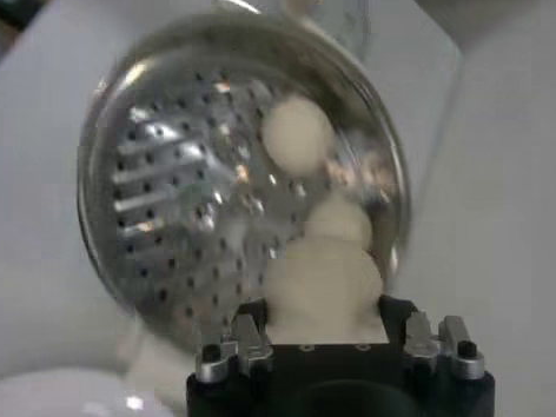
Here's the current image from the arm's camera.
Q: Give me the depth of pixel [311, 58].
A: I'd say 382 millimeters.
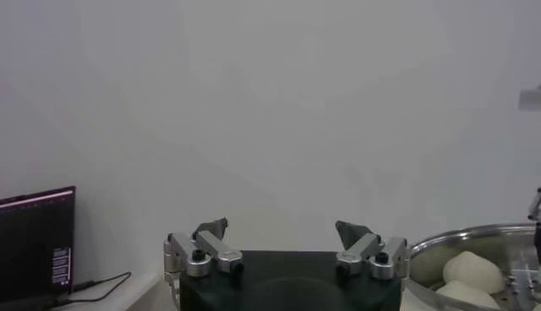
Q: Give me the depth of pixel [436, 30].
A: I'd say 623 millimeters.
